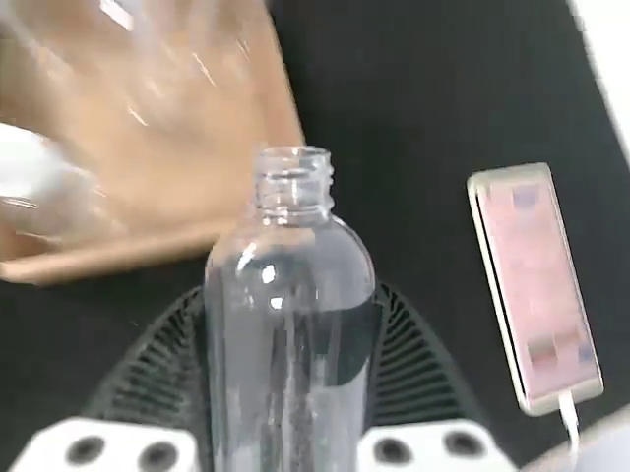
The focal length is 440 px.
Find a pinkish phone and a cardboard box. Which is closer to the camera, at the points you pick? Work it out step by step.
Pinkish phone: at (531, 285), depth ≈ 32.9 cm
Cardboard box: at (148, 196), depth ≈ 26.4 cm
Compare the depths: 26.4 < 32.9
Closer: cardboard box
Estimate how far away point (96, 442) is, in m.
0.077
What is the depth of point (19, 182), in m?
0.250
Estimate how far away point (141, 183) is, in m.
0.264
